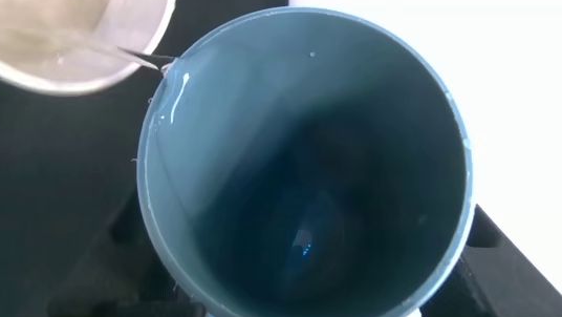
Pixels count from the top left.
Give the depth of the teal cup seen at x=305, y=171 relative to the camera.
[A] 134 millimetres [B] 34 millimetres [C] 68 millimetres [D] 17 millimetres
[A]

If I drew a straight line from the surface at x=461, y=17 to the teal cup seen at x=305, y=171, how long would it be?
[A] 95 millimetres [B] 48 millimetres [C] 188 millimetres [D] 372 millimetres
[D]

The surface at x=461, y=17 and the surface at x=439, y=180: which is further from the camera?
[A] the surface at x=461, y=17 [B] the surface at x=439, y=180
[A]

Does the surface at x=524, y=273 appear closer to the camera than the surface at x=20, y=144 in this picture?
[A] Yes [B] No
[A]

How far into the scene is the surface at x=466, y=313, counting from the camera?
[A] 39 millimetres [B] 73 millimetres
[B]

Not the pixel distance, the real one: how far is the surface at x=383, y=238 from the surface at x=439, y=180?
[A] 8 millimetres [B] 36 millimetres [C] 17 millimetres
[B]

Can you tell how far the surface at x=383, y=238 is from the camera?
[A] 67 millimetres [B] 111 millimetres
[B]

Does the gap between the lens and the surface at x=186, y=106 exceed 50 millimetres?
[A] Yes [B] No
[A]

